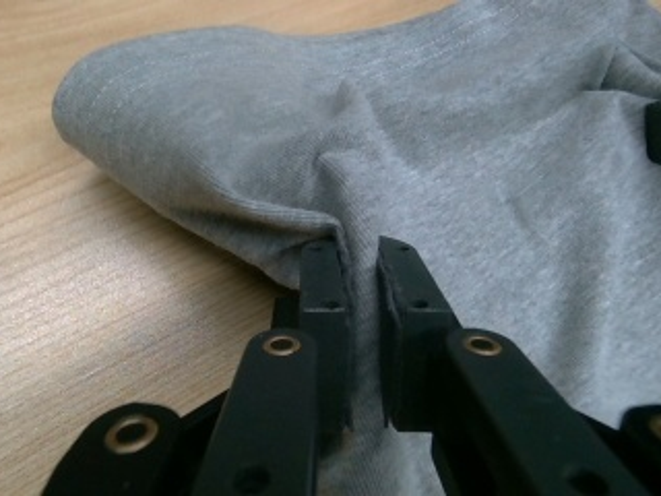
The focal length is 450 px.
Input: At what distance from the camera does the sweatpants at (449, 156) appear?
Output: about 15.3cm
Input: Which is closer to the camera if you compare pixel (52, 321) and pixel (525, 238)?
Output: pixel (52, 321)
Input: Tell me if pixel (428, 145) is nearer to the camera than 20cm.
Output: yes
